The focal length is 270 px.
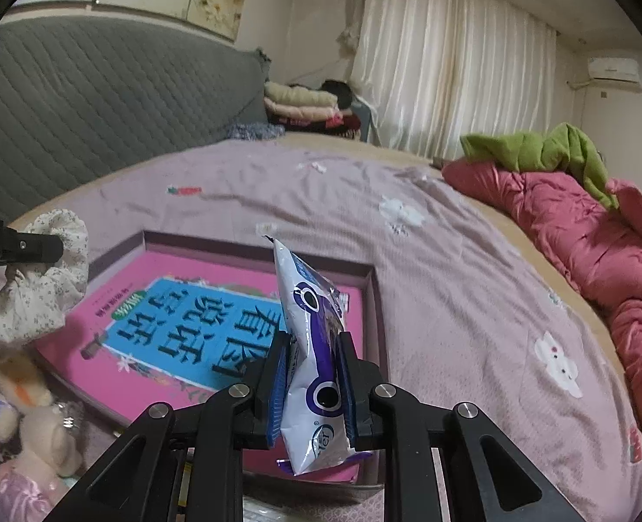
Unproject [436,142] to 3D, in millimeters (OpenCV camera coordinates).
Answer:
(1173, -1200, 2355)

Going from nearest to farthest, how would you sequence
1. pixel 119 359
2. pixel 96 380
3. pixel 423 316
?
1. pixel 96 380
2. pixel 119 359
3. pixel 423 316

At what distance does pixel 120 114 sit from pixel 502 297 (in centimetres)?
103.6

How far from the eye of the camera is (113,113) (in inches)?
21.00

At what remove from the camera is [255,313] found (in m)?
0.239

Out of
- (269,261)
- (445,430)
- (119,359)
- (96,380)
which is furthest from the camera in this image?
(269,261)

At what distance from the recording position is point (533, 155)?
2.145ft

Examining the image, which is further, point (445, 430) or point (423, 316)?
point (423, 316)

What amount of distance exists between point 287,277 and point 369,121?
8.729ft

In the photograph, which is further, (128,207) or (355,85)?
(355,85)

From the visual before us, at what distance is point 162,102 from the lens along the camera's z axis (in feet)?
2.391

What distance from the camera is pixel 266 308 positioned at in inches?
9.78

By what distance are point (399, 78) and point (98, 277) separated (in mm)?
2812

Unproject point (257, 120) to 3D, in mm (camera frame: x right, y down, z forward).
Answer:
(-401, -898, 1509)

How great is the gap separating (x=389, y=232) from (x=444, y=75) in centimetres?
262.6

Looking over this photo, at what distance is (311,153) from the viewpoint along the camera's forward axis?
850 millimetres

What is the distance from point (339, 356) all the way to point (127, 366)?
173 mm

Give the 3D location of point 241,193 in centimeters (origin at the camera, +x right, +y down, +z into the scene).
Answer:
(-15.0, -12.9, 48.3)

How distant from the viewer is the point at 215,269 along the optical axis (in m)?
0.293

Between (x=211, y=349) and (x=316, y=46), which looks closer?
(x=211, y=349)

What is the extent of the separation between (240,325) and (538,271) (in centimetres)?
56.5

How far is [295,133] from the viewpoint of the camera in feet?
5.164

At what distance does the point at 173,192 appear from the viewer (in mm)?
468
